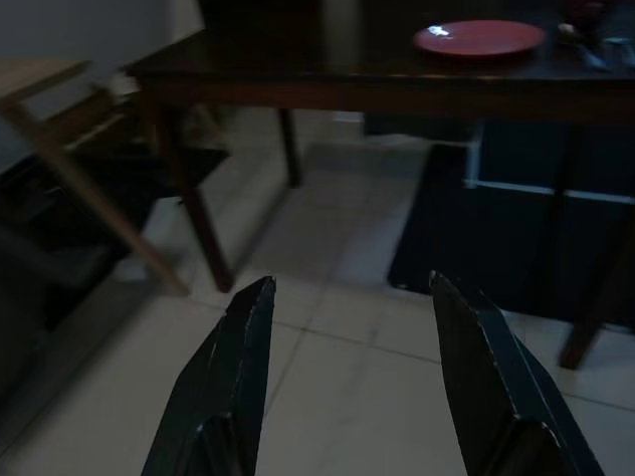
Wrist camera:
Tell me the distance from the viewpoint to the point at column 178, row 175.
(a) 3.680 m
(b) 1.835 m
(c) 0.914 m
(c) 0.914 m

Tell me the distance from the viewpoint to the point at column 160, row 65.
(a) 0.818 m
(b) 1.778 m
(a) 0.818 m

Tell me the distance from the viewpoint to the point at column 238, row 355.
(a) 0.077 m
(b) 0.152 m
(a) 0.077 m

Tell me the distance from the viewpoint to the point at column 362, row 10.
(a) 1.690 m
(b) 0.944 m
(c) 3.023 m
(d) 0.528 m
(b) 0.944 m

